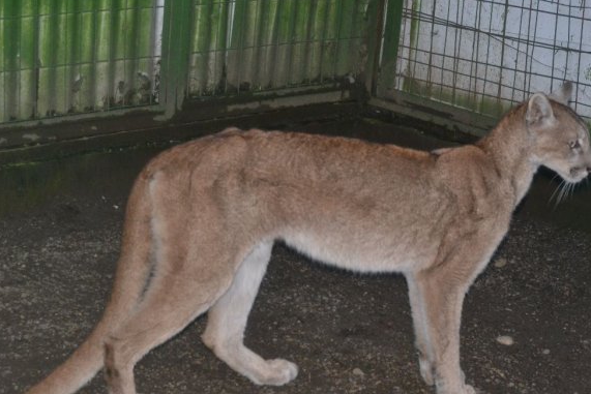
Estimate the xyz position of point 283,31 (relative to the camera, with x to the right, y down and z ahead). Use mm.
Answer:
(-82, -1101, 8752)

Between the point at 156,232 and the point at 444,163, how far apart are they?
1.45 meters

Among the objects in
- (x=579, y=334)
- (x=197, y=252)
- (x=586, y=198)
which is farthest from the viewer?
(x=586, y=198)

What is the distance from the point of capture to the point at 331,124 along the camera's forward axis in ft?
30.1

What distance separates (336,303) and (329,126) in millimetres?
2172

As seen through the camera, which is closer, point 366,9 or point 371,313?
point 371,313

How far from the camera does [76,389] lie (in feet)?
18.9

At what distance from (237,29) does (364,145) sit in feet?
8.51

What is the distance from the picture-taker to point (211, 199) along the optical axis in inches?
225

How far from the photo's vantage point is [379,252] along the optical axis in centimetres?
617

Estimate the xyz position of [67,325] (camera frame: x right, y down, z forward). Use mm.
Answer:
(-1170, 660, 6774)

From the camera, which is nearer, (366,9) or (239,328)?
(239,328)

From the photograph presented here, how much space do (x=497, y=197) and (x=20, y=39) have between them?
3.06 m

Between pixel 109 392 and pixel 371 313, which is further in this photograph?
pixel 371 313

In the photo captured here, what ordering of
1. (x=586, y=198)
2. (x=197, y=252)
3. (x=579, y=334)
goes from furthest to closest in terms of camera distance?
(x=586, y=198)
(x=579, y=334)
(x=197, y=252)

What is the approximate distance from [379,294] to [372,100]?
218 centimetres

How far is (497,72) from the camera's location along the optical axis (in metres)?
8.61

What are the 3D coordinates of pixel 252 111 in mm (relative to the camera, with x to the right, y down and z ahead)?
(-288, -570, 8729)

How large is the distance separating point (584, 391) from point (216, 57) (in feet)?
11.1

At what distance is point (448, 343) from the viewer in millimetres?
6195

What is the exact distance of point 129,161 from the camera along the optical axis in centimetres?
833

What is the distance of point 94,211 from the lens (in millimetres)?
8178

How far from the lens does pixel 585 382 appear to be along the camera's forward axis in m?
6.54
